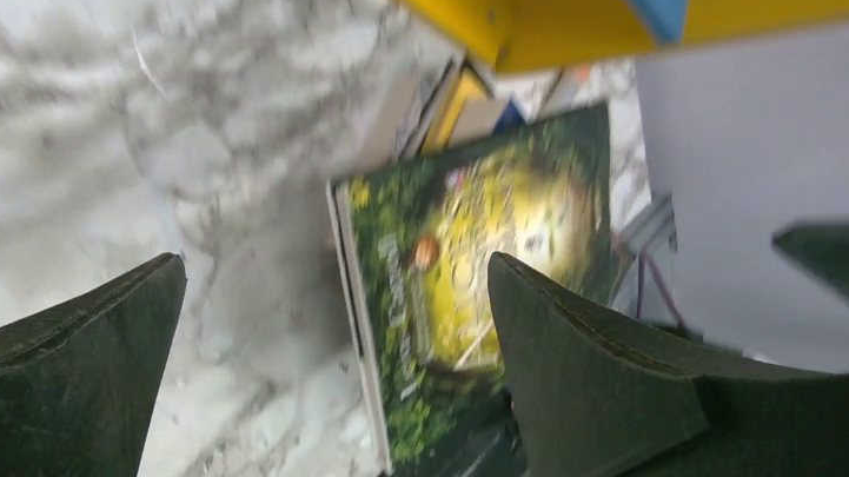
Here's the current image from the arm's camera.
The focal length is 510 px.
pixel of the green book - x=468, y=265
